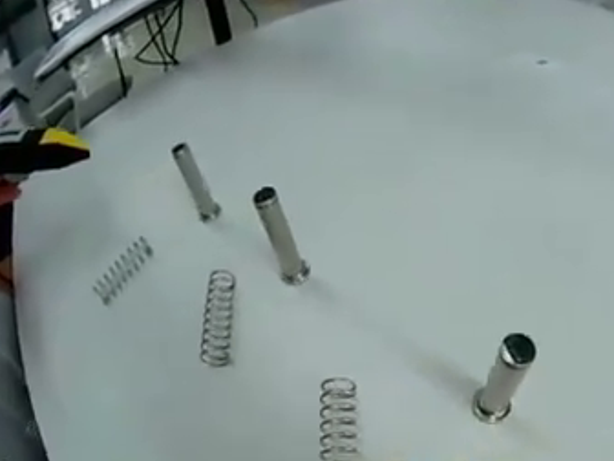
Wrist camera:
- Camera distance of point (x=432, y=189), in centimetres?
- 24.2 centimetres
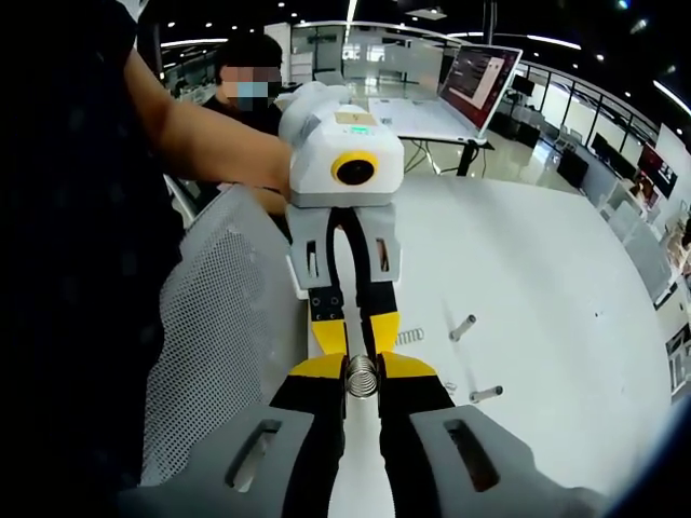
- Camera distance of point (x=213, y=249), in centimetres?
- 20.3 centimetres
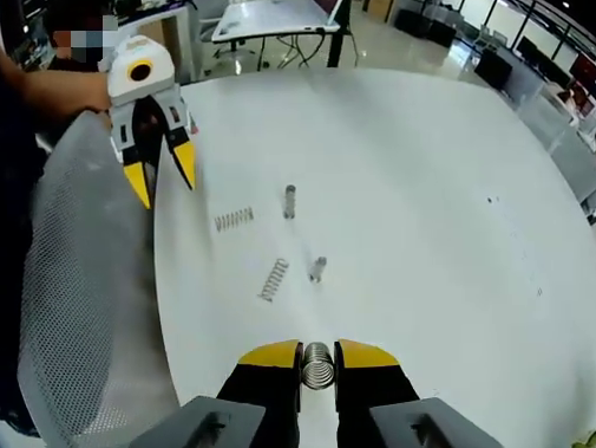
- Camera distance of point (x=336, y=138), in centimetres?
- 43.1 centimetres
